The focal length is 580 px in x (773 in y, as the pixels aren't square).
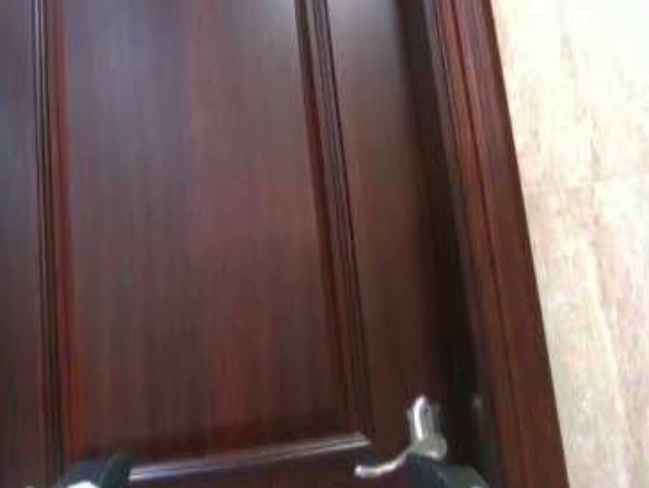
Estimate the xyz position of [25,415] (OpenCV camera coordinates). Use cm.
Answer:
(-41.5, 17.9, 74.3)

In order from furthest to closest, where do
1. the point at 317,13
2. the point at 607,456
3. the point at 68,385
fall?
1. the point at 317,13
2. the point at 68,385
3. the point at 607,456

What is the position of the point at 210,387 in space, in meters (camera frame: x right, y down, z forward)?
(-0.157, 0.148, 0.774)

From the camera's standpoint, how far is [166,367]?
774mm

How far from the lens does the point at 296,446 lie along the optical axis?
765mm

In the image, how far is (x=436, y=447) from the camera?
0.732m

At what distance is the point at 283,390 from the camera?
78.0 centimetres

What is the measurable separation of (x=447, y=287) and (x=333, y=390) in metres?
0.183

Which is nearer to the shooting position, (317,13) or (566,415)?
(566,415)

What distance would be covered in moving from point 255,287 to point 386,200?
207 mm

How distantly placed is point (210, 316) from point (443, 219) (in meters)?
0.329

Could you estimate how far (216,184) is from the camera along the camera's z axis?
0.826 metres

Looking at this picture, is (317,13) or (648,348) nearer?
(648,348)

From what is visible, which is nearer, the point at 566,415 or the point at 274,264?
the point at 566,415

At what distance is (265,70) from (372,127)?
16.9 centimetres

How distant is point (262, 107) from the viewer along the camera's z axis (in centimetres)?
85.0

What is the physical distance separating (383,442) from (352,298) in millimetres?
150

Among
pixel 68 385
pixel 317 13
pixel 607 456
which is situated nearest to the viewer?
pixel 607 456

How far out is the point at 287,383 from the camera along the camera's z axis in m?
0.782

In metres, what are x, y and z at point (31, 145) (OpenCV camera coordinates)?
(-0.439, -0.112, 0.813)

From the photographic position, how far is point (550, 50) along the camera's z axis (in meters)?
0.783

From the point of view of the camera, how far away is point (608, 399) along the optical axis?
703mm

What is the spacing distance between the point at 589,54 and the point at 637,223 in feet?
0.558
